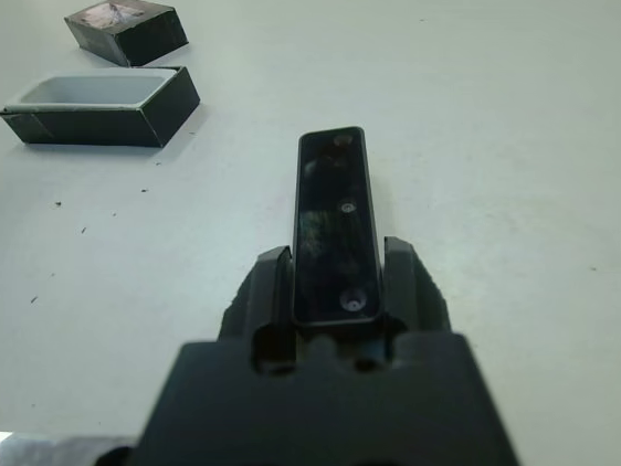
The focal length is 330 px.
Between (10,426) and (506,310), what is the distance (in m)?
0.16

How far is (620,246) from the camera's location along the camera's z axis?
0.357ft

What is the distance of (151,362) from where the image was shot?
10.7cm

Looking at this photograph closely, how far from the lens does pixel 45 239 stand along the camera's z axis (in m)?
0.16

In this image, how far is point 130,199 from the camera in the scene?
16.7 cm

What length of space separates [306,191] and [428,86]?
123 mm

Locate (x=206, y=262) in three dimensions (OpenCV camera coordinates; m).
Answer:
(-0.041, 0.012, 0.133)

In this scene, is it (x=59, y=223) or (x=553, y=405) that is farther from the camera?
(x=59, y=223)

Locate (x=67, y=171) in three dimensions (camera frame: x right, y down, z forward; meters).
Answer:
(-0.133, -0.033, 0.192)

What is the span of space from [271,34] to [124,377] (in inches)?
10.51

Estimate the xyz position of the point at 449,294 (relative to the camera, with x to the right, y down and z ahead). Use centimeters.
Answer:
(4.8, 2.1, 10.8)

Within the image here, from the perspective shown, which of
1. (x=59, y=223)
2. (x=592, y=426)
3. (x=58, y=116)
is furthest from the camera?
(x=58, y=116)

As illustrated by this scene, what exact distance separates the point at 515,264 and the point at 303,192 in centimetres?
8.0

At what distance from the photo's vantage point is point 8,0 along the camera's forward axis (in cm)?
58.7

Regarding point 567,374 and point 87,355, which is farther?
point 87,355

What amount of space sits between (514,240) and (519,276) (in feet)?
0.05

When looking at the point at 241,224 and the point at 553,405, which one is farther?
the point at 241,224

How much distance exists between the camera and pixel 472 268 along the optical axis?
0.11 m

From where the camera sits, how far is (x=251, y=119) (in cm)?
19.9

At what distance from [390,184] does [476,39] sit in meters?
0.15

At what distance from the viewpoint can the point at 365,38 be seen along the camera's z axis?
0.815 ft

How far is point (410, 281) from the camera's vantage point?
0.08 meters

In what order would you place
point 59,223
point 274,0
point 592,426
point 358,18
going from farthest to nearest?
point 274,0, point 358,18, point 59,223, point 592,426
